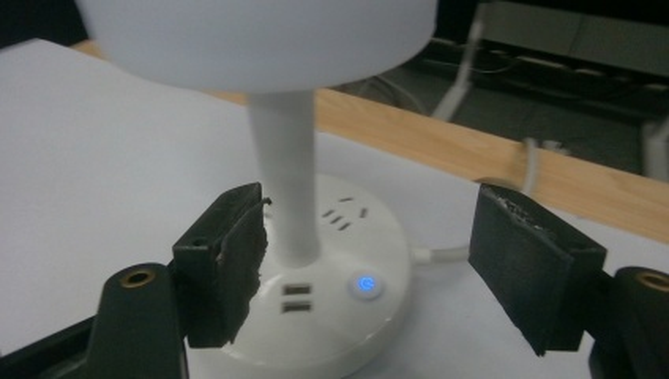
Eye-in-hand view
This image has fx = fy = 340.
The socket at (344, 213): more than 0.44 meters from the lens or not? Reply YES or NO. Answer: NO.
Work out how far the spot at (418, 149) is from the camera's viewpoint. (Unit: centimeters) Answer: 31.7 centimeters.
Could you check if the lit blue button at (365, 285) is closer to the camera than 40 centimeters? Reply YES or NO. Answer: YES.
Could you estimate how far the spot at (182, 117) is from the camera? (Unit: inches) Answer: 12.2 inches.
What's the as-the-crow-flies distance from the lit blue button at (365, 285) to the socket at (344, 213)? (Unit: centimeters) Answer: 4.6 centimeters.
